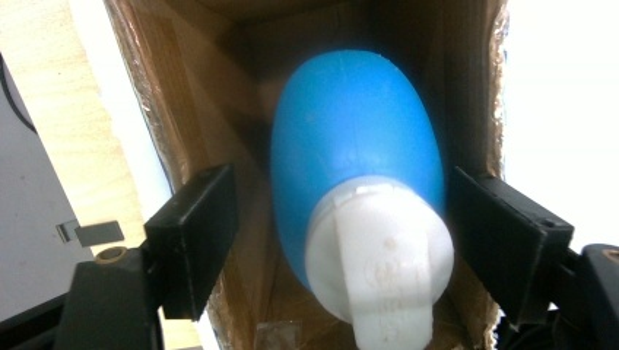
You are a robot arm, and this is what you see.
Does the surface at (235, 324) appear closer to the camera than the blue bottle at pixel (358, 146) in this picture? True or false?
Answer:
false
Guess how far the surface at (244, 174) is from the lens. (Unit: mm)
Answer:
around 161 mm
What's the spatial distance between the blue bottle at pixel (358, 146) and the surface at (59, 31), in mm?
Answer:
around 293 mm
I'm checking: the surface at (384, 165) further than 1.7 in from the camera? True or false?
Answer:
true
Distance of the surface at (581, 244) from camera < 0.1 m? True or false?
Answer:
false
